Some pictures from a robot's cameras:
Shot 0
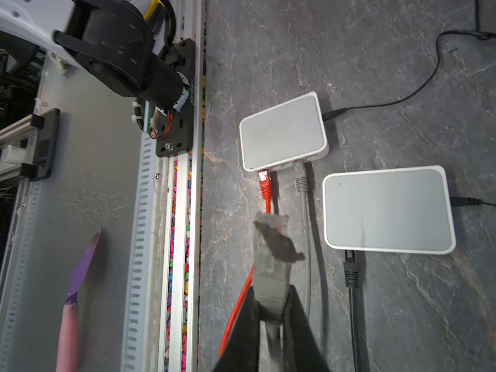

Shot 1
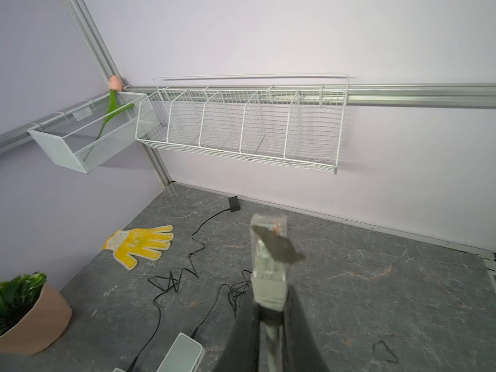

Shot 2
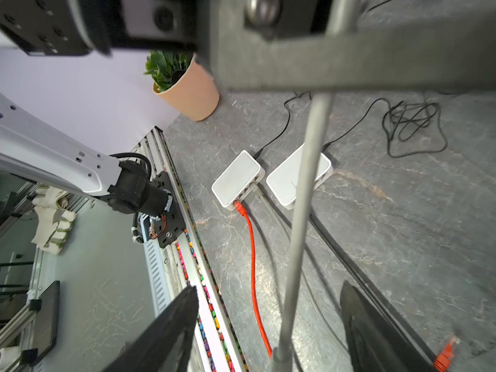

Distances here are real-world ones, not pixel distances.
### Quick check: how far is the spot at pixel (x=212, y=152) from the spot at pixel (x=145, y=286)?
About 12.1 inches.

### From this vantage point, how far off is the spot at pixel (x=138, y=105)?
About 26.5 inches.

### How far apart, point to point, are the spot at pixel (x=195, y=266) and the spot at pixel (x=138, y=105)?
About 20.0 inches.

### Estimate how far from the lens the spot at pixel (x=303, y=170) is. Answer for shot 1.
About 25.5 inches.

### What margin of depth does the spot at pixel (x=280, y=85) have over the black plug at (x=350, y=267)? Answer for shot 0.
About 3.4 inches.

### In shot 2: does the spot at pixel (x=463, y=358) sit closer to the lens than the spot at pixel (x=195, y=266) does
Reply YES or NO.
YES.

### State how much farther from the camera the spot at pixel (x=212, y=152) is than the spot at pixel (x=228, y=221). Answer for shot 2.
About 4.2 inches.

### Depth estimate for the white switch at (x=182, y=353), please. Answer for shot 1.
About 19.0 inches.

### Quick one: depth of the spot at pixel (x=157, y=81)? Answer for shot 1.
About 26.9 inches.

